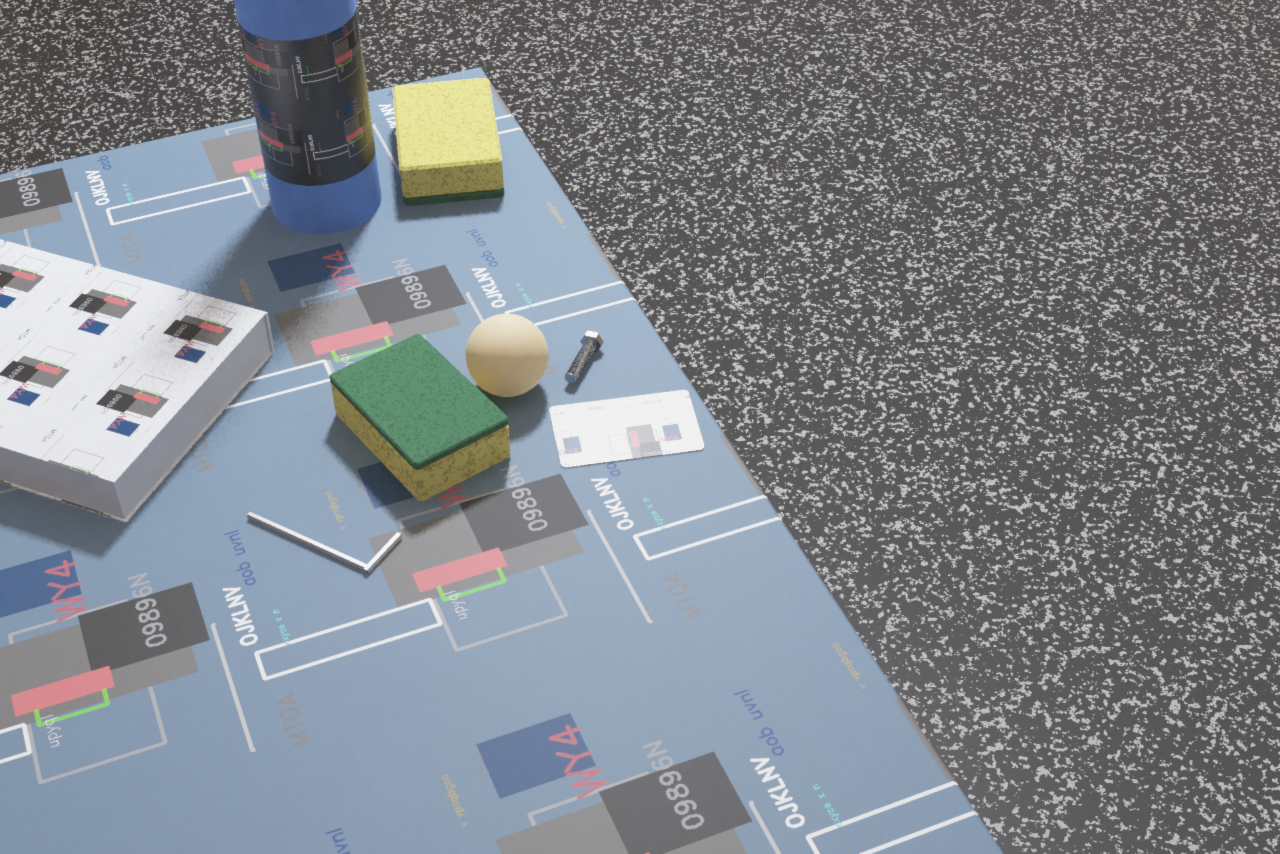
The camera sees the sponge near (420, 416) at a depth of 1033 millimeters.
Measured from the camera, the spot at (947, 299) is 2178 millimeters away.
The camera's distance to the bolt near (583, 355) comes out to 1106 millimeters.
When the spot at (1112, 371) and the hex key near (325, 548) are compared by camera distance, the farther is the spot at (1112, 371).
